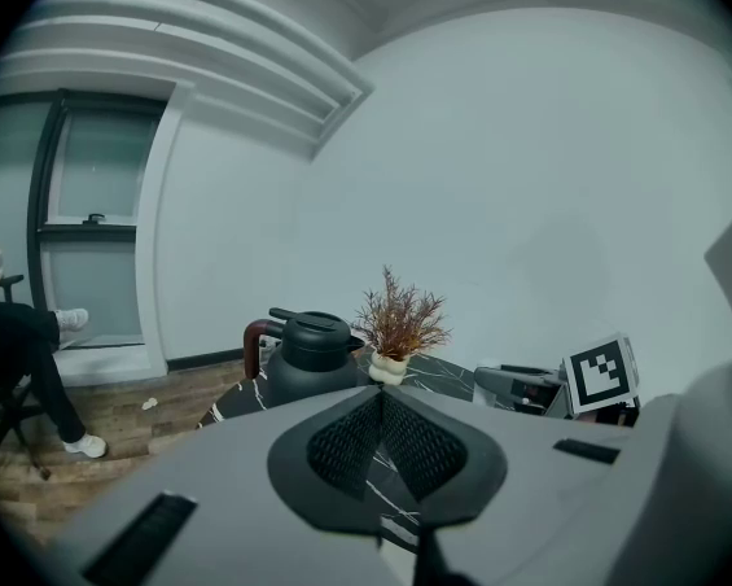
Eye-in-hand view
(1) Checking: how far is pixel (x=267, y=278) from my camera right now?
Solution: ~55 inches
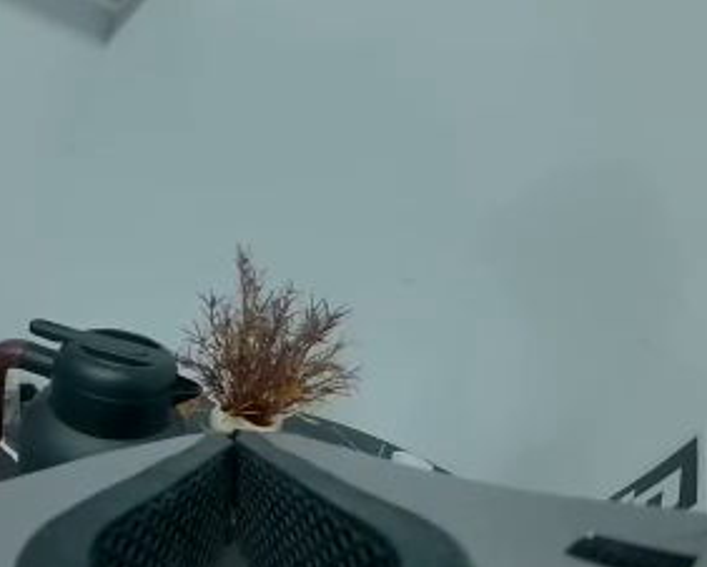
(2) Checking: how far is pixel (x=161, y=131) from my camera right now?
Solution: ~37 inches
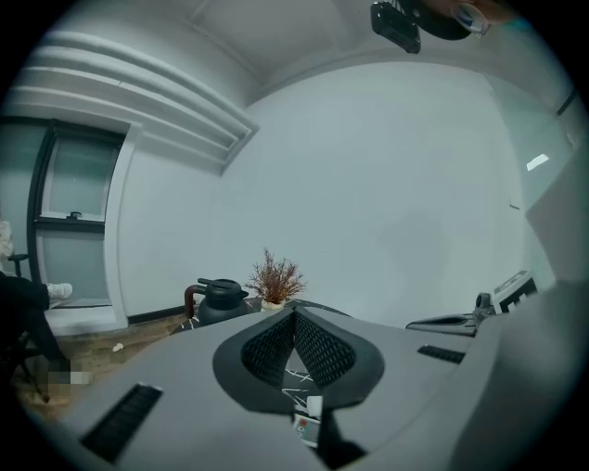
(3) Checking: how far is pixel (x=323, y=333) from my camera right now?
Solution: ~3 inches
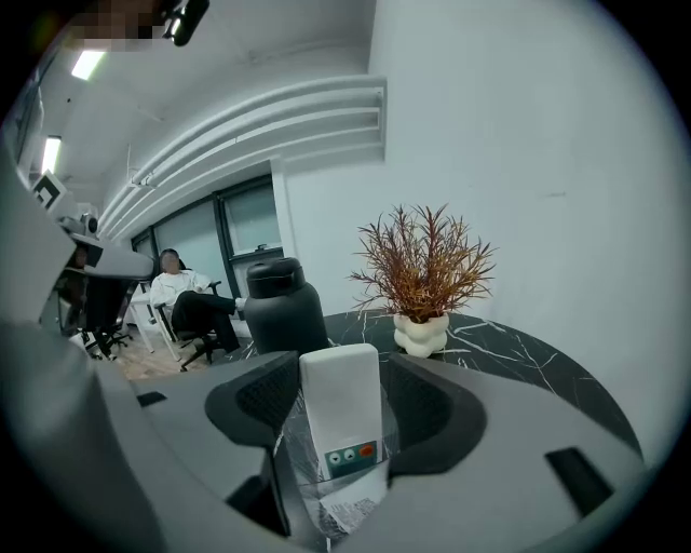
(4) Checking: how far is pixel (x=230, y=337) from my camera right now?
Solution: ~49 inches
